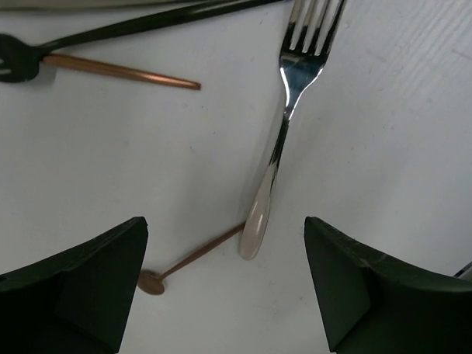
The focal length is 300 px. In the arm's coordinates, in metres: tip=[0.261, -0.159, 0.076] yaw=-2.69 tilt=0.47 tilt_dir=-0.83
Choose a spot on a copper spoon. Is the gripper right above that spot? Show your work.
Copper spoon: pixel (150, 283)
Spot straight below the gripper: (240, 174)
Offset right in the picture ≈ -0.079 m
Offset up in the picture ≈ -0.105 m
Picture right, in the arm's axes = (cos(yaw), sin(yaw)) = (cos(-2.69), sin(-2.69)) = (-0.900, -0.436)
Picture up, in the arm's axes = (-sin(yaw), cos(yaw)) = (0.436, -0.900)
Move = offset right × picture right + offset up × picture up = -0.079 × (-0.900, -0.436) + (-0.105) × (0.436, -0.900) = (0.025, 0.129) m
New position = tip + move = (0.261, -0.159) + (0.025, 0.129) = (0.286, -0.030) m
Length of the move = √(0.025² + 0.129²) = 0.131 m
Lined up (within 0.02 m)? 0.131 ≥ 0.02, so no
